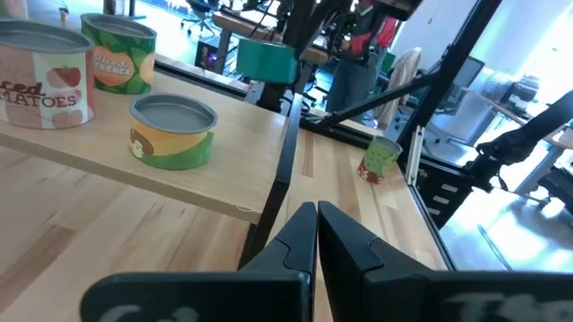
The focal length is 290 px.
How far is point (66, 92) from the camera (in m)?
0.20
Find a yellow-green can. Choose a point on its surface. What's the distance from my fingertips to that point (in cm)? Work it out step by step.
Where the fingertips would meet: pixel (316, 214), depth ≈ 11.0 cm
Yellow-green can: pixel (172, 134), depth ≈ 20.2 cm
Forward = object depth − fingertip depth = 20.2 − 11.0 = 9.2 cm
Right of the fingertips ≈ -9.2 cm
Down from the fingertips ≈ -4.0 cm
Straight-line distance = √(forward² + right² + down²) = √(9.2² + (-9.2)² + (-4.0)²) = 13.6 cm
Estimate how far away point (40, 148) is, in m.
0.20
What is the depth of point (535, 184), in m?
3.20
